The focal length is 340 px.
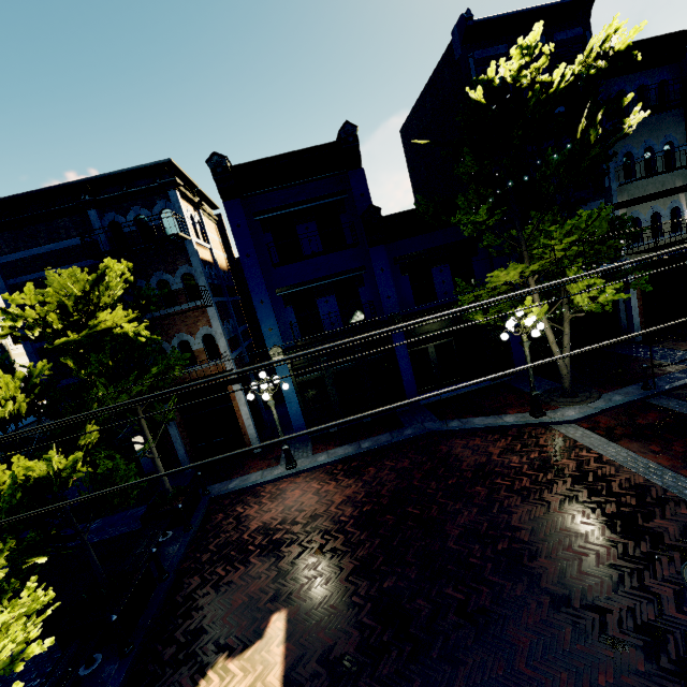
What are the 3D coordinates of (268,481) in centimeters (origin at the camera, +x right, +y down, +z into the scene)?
(-263, 486, 1209)

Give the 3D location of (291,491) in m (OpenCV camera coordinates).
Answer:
(-1.71, 4.84, 11.27)

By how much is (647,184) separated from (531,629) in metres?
18.4

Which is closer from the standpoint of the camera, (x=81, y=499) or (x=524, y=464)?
(x=81, y=499)

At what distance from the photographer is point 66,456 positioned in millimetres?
6930

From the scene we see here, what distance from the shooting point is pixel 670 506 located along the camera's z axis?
702cm

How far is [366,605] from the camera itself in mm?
6629

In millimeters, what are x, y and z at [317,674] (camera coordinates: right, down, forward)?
(-434, 5468, 5672)

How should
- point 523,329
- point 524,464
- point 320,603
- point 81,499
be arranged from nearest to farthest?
1. point 81,499
2. point 320,603
3. point 524,464
4. point 523,329

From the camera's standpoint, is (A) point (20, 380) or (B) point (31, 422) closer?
(A) point (20, 380)

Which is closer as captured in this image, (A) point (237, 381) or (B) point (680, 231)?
(A) point (237, 381)

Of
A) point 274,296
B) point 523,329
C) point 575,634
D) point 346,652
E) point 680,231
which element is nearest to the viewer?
point 575,634

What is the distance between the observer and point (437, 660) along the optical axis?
541 centimetres

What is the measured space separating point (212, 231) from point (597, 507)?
738 inches

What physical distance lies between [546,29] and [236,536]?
21.4m

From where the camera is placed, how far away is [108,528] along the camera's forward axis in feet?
38.4

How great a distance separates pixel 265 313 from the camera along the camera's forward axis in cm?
1373

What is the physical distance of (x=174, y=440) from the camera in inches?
562

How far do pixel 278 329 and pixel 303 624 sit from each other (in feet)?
31.5

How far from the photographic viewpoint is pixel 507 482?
8.97 meters

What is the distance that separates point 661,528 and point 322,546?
23.1 ft

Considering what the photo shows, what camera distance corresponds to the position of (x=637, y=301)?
15367mm

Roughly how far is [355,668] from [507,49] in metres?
19.7
